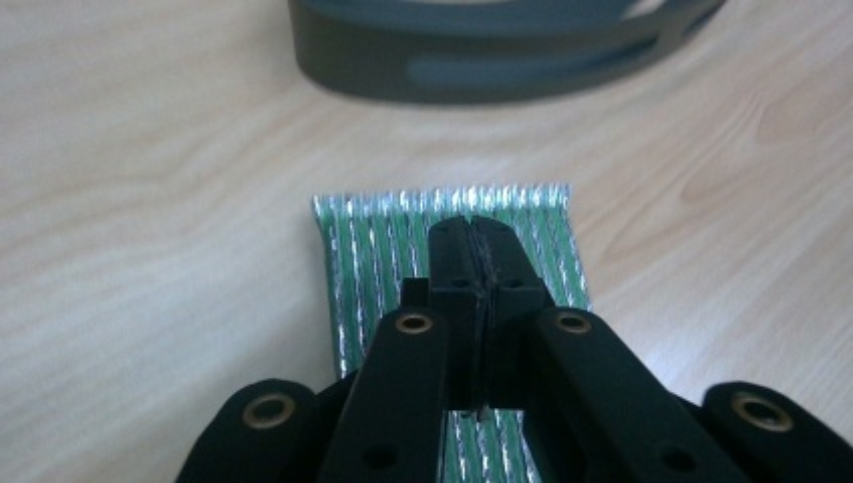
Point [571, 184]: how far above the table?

Approx. 0.000 m

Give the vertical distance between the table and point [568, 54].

Approx. 0.024 m

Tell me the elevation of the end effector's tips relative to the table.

Approx. 0.042 m

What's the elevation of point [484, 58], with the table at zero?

Approx. 0.026 m

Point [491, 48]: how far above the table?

Approx. 0.030 m

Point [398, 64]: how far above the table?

Approx. 0.022 m

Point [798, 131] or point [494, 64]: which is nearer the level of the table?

Point [798, 131]

